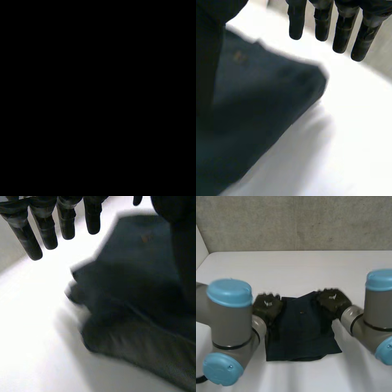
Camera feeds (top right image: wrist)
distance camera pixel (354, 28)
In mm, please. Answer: about 630 millimeters
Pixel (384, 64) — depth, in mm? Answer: about 594 millimeters
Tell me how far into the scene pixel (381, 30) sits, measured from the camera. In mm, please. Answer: about 574 millimeters
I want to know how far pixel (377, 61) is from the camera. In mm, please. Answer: about 605 millimeters
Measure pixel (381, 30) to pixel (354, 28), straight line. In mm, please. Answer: about 100 millimeters
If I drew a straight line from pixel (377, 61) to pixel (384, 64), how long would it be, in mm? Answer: about 29 millimeters
